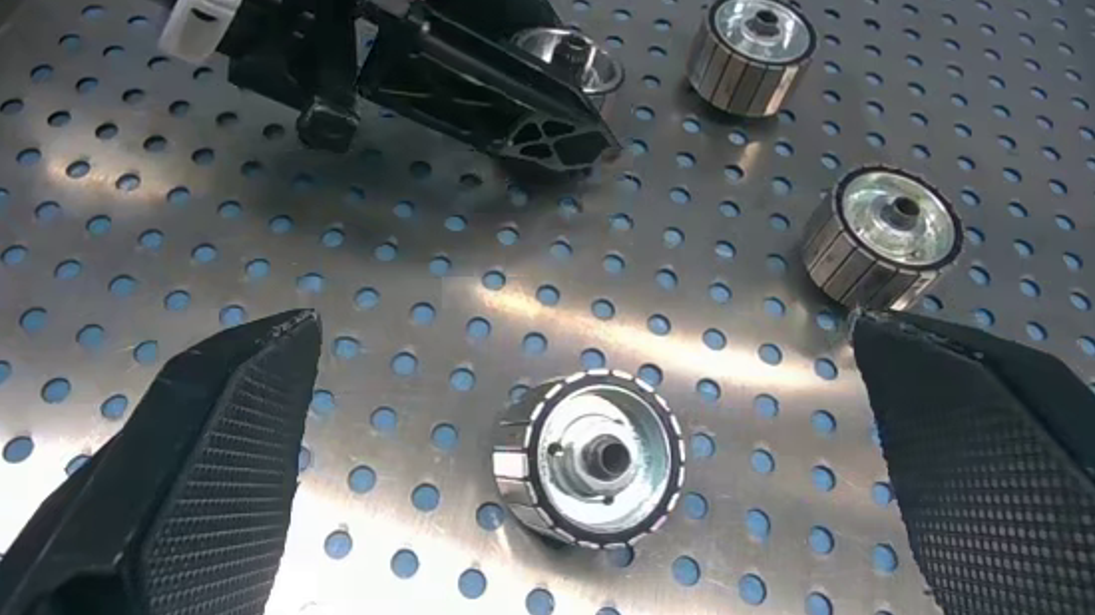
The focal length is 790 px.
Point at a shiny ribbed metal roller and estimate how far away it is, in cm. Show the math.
Pixel: (884, 233)
Opposite edges: (828, 295), (929, 185)
Span in pixels = √((929 − 828)² + (295 − 185)²) = 149 px
Actual span ≈ 4.4 cm
Distance = focal length × actual span / span in pixels = 790 × 4.4 / 149 = 23.3 cm
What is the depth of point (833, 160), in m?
0.279
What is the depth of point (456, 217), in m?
0.241
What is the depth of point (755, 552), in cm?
19.5
